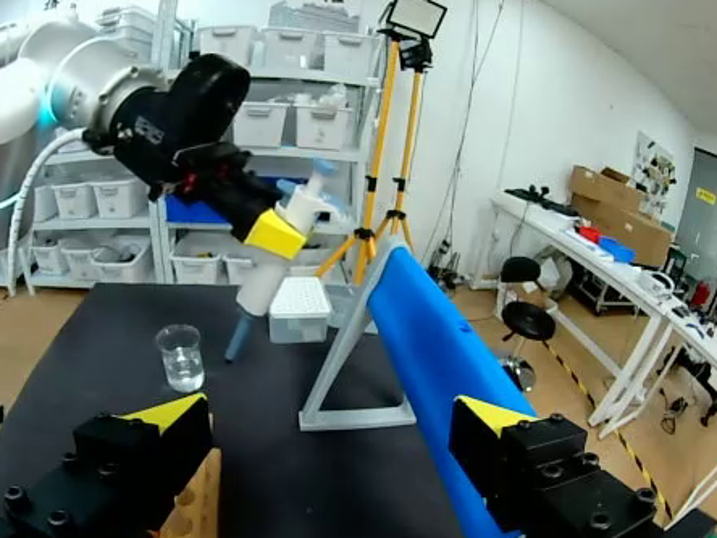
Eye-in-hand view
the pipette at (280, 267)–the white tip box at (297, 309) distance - 12.3 in.
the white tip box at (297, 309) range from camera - 22.6 in.
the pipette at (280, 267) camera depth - 10.7 in.
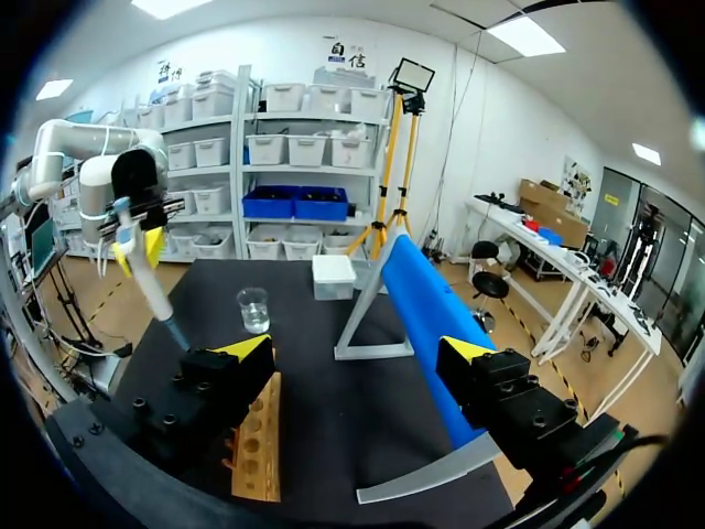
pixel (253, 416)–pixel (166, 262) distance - 100.1 in.
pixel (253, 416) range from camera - 8.8 in.
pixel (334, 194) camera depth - 84.0 in.
